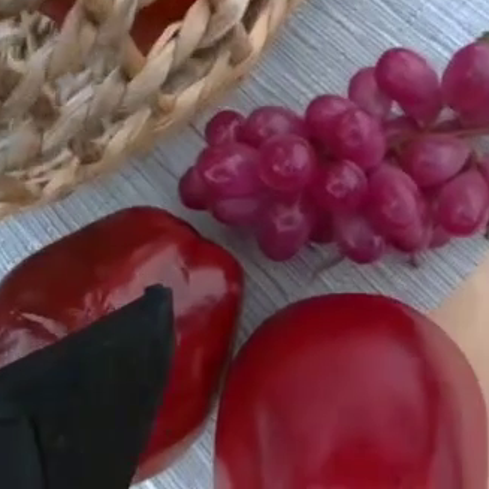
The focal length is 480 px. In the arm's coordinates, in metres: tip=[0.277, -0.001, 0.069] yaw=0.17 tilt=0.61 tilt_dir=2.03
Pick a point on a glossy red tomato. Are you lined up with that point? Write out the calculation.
Glossy red tomato: pixel (350, 391)
Where the gripper would land if lowered straight down: (357, 309)
Offset right in the image ≈ -0.001 m
Offset up in the image ≈ -0.020 m
Image right, in the arm's axes = (cos(yaw), sin(yaw)) = (cos(0.17), sin(0.17)) = (0.986, 0.169)
Image up, in the arm's axes = (-sin(yaw), cos(yaw)) = (-0.169, 0.986)
Move = offset right × image right + offset up × image up = -0.001 × (0.986, 0.169) + (-0.020) × (-0.169, 0.986) = (0.002, -0.020) m
New position = tip + move = (0.277, -0.001) + (0.002, -0.020) = (0.279, -0.021) m
Length of the move = √(0.002² + (-0.020)²) = 0.02010 m
Lined up (within 0.02 m)? 0.02010 ≥ 0.02, so no
